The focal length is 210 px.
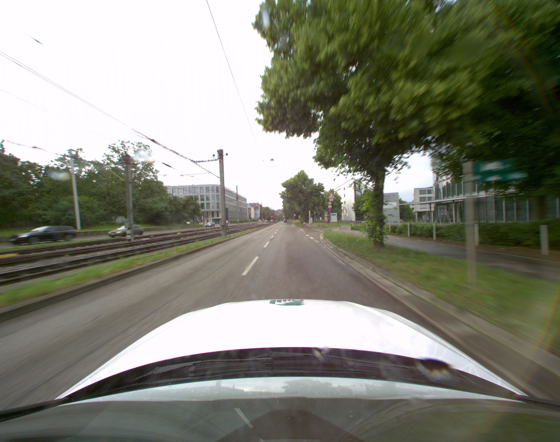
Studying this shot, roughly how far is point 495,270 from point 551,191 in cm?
398

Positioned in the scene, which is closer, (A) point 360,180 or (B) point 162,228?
(A) point 360,180

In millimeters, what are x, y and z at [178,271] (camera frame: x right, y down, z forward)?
(-3330, 1612, 6641)

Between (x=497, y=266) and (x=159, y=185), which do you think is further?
(x=159, y=185)

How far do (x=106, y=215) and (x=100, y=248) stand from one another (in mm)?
28620

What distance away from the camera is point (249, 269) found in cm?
669

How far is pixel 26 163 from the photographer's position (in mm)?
39258

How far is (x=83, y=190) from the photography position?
1441 inches

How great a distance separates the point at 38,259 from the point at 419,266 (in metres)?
15.6

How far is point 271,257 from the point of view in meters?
8.73

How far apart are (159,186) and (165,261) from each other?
4822cm

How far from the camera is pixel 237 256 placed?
366 inches

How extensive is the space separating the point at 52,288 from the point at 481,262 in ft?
36.3

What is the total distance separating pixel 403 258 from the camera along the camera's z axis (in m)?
6.82

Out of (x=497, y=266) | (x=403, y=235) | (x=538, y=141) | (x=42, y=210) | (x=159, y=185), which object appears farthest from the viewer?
(x=159, y=185)

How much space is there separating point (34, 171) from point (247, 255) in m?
54.0

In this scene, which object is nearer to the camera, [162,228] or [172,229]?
[162,228]

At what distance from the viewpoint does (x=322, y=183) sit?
37751mm

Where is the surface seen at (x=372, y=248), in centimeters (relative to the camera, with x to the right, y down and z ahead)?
(350, 111, 827)

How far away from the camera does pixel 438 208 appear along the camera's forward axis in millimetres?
37319

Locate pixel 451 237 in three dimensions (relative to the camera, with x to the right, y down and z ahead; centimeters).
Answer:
(896, 94, 1124)

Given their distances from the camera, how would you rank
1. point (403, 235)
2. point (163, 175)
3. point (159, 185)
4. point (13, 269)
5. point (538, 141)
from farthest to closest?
point (159, 185) → point (163, 175) → point (403, 235) → point (13, 269) → point (538, 141)

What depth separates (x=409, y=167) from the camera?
698cm
